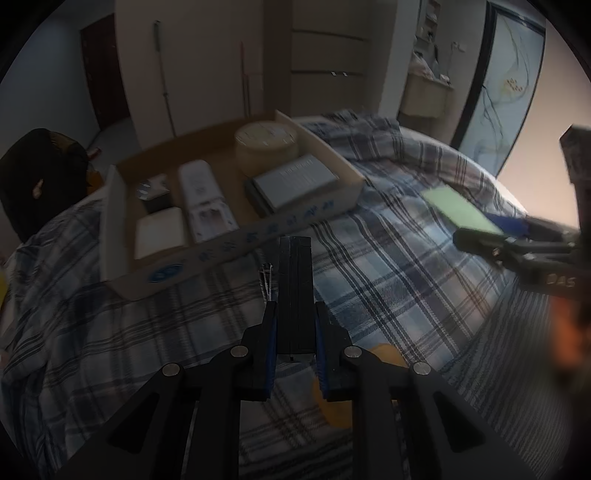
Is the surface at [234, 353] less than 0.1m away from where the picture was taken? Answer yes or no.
yes

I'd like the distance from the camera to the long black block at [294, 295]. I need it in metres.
roughly 0.107m

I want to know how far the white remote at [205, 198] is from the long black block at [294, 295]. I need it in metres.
roughly 0.150m

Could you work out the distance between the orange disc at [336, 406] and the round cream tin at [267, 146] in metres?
roughly 0.230m

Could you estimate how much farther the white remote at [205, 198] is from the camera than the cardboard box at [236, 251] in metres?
roughly 0.029m

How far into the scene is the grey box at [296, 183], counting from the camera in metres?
roughly 0.196m

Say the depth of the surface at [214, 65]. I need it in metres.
roughly 1.032m

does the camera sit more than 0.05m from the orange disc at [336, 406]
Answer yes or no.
yes

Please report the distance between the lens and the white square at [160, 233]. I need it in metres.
roughly 0.171m

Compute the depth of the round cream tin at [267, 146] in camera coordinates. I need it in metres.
roughly 0.215m

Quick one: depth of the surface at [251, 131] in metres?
roughly 0.227m

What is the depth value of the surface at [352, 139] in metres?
roughly 0.298m

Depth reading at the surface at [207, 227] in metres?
roughly 0.191m

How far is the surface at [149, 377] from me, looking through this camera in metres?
roughly 0.119m

